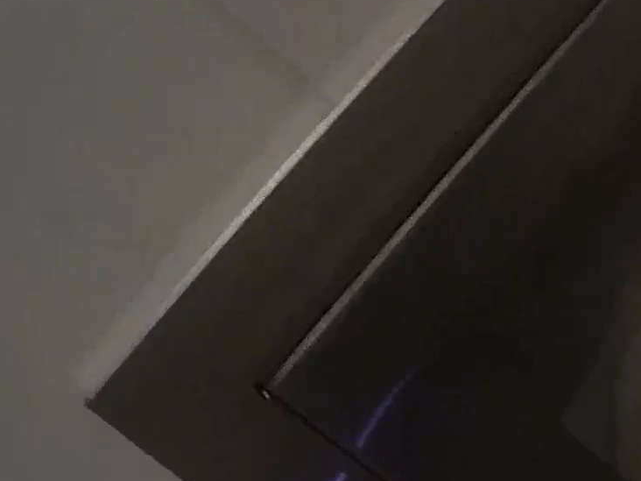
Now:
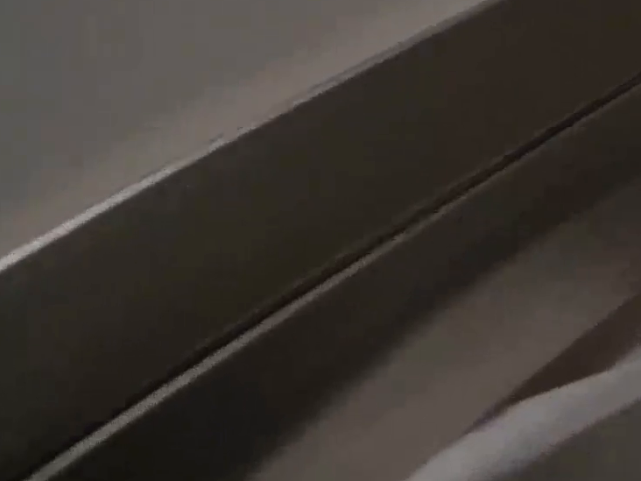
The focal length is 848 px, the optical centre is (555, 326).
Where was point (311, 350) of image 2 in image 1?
[612, 35]
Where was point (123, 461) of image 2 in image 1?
[517, 129]
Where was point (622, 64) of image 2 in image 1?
out of view
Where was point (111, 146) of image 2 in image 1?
out of view
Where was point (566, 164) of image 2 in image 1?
out of view
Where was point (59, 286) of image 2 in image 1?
[452, 29]
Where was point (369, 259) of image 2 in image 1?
out of view
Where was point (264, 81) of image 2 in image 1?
out of view
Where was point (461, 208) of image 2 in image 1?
out of view
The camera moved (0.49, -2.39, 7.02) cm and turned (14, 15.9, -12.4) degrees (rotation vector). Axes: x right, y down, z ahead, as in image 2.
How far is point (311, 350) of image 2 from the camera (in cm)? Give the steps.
Match in image 1: (612, 35)
Lens distortion: small
Without the rotation = (612, 35) rotated by (-14, -15.9, 12.4) degrees = (415, 243)
Shift in y = 243 − 350 = -107 px
Pixels from centre = 243 − 326 = -83 px
Depth = (focal length × move down − pixels from centre × move ahead) / shift = (848 × (-2.39) − (-83) × 7.02) / (-107) = (-2026.72 − (-582.66)) / (-107) = -1444.06 / (-107) = 13.5 cm
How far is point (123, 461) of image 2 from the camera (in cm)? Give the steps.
Match in image 1: (517, 129)
Lens distortion: too large to triangulate
Depth by eye ≈ 11.6 cm
